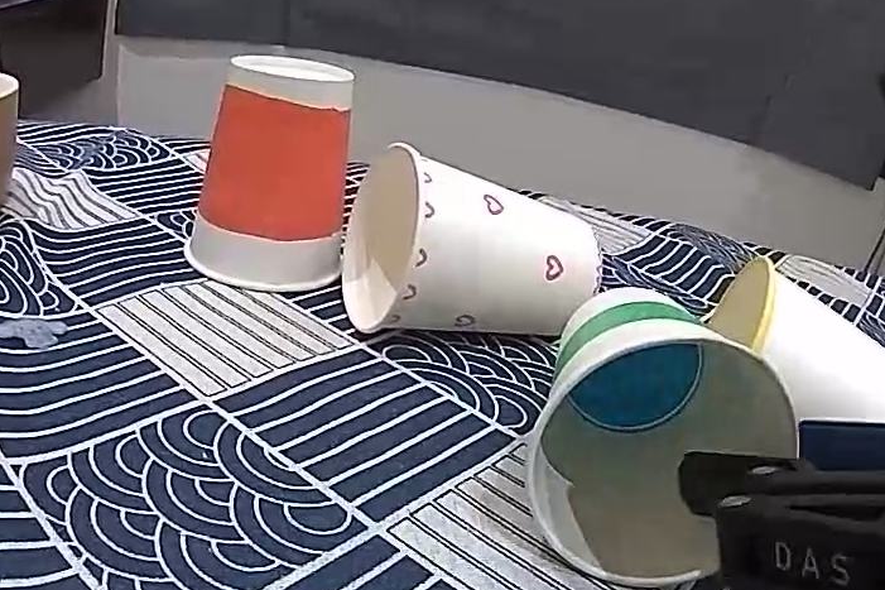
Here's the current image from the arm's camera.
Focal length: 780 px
If this photo were turned upside down, would the heart-print cup at column 447, row 249 show up to the left or right of the orange-banded cup at column 272, row 204?
left
If the picture were reflected across its vertical centre line, is the heart-print cup at column 447, row 249 then to the left or right of the orange-banded cup at column 272, row 204?
left
